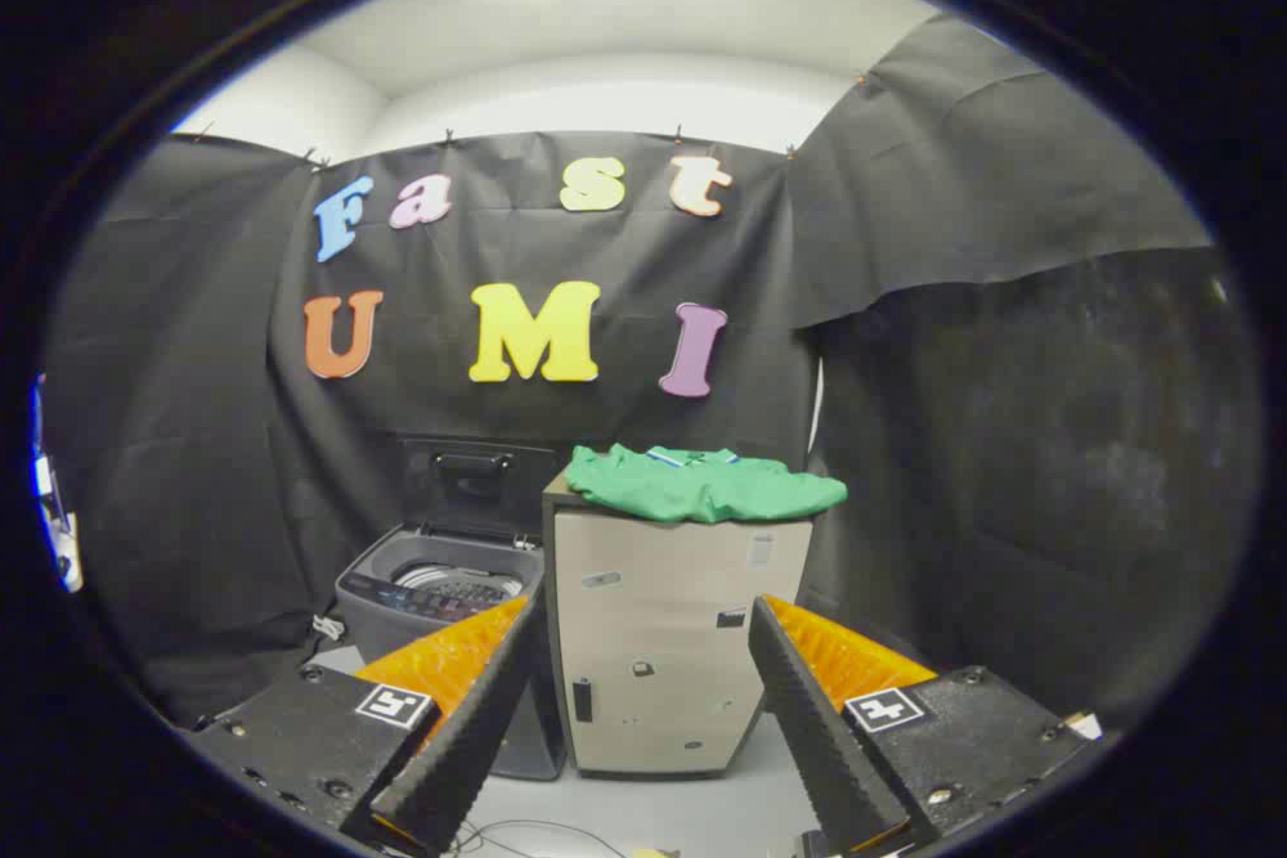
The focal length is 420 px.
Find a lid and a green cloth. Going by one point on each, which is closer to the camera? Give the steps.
Lid: pixel (474, 480), depth ≈ 112.6 cm
Green cloth: pixel (663, 484), depth ≈ 59.7 cm
Depths: 59.7 < 112.6
Closer: green cloth
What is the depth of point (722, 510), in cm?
53.1
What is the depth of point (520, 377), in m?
1.093
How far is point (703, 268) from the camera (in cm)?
110.0
